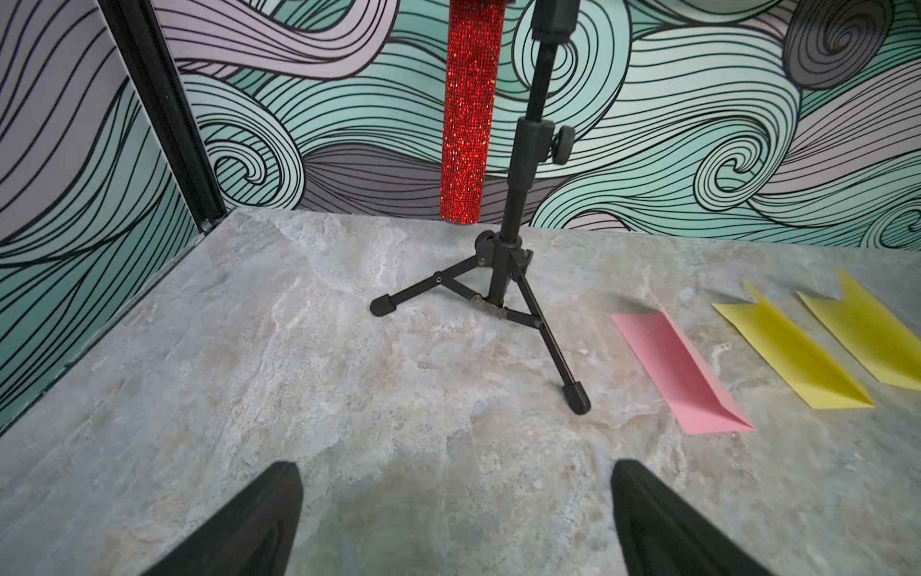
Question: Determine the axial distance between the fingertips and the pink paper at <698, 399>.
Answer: 136 millimeters in the pointing direction.

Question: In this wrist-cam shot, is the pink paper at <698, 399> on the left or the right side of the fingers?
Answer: Looks like right.

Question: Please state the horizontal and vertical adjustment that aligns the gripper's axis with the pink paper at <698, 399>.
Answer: It's 199 millimeters to the right and 103 millimeters down in the gripper's frame.

